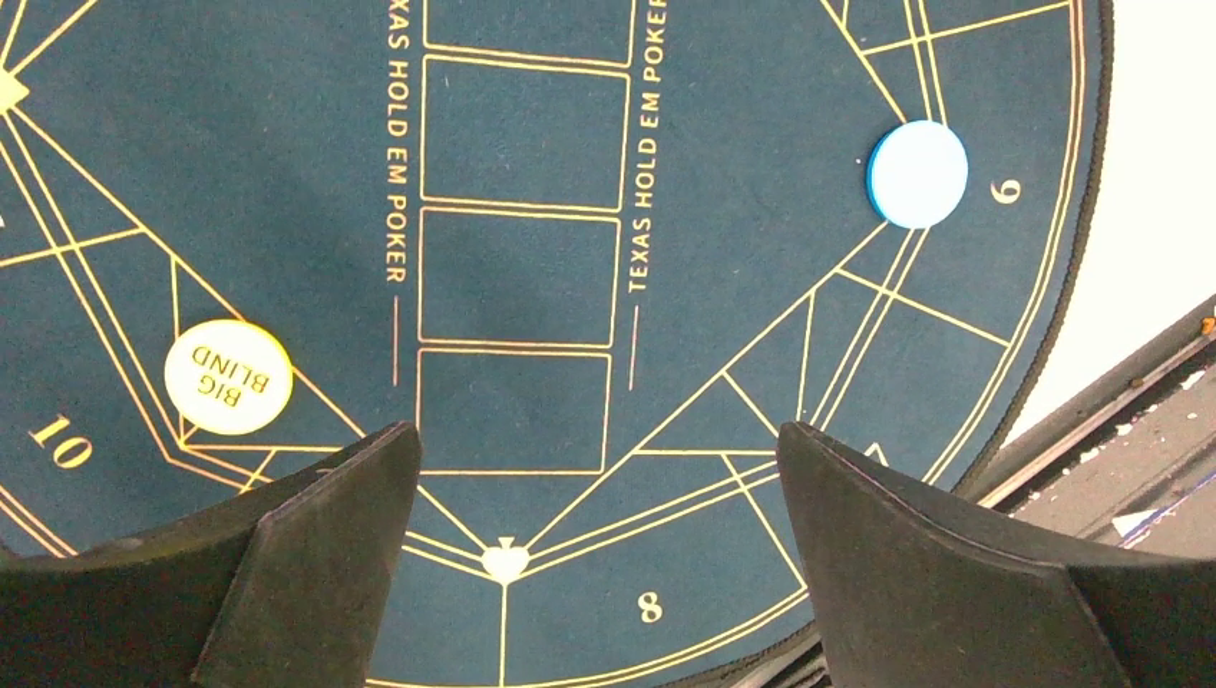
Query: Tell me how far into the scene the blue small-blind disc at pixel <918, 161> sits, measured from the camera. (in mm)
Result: 293mm
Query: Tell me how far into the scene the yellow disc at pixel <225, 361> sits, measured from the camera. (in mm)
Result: 264mm
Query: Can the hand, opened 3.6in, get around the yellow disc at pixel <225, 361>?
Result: Yes
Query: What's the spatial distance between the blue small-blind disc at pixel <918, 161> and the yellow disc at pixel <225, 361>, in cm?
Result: 32.9cm
